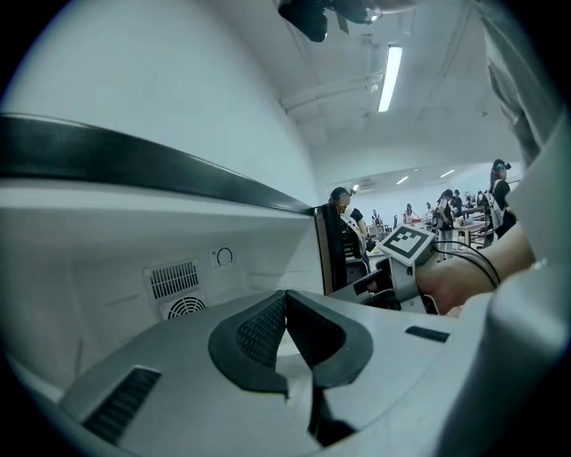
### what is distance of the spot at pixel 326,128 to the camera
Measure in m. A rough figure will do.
2.34

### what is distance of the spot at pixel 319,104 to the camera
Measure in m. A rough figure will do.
1.65

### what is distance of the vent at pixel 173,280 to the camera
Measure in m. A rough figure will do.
0.18

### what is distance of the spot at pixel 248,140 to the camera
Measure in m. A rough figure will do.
0.62

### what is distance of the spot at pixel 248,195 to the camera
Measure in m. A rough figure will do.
0.09

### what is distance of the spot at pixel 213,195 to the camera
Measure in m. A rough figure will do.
0.06

